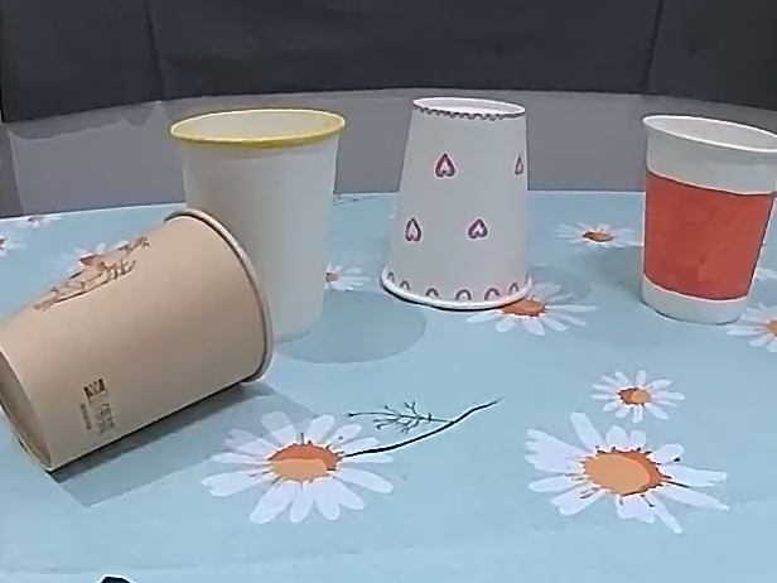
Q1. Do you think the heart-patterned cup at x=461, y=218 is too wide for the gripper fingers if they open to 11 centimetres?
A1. No.

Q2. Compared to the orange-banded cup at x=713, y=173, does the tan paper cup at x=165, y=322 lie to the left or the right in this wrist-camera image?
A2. left

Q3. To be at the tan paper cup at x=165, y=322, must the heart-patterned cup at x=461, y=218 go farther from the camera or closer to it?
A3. closer

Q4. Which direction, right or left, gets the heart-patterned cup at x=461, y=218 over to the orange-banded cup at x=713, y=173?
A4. right

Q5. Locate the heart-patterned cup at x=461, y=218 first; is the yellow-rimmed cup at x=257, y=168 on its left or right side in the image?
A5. left

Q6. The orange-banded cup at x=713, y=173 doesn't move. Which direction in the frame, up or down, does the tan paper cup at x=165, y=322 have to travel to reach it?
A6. up

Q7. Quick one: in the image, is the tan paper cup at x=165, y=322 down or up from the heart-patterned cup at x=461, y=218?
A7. down

